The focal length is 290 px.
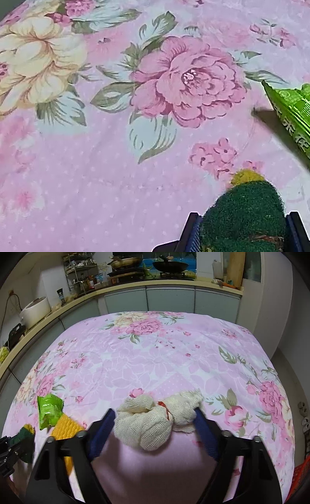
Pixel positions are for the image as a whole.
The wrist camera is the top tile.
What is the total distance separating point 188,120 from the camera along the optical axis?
16.6 cm

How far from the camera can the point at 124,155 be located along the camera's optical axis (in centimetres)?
15.1

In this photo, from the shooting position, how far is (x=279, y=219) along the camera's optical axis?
0.096 metres

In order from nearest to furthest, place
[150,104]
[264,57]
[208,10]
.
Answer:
[150,104]
[264,57]
[208,10]

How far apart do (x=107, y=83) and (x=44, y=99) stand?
42mm

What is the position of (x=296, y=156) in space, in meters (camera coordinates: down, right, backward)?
(0.017, 0.079, -0.150)

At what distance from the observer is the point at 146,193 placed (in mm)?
137

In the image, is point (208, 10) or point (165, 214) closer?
point (165, 214)

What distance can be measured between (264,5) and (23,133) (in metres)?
0.254

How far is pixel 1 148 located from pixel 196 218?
11.8 centimetres

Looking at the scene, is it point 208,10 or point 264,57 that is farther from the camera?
point 208,10

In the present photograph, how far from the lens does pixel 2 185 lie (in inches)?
5.40

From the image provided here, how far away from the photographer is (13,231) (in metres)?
0.121

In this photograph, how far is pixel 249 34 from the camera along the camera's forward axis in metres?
0.231

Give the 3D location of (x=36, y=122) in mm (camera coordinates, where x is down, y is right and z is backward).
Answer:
(-3, -72, -164)

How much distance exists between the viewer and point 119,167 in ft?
0.482

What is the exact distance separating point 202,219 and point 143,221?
3.2 cm
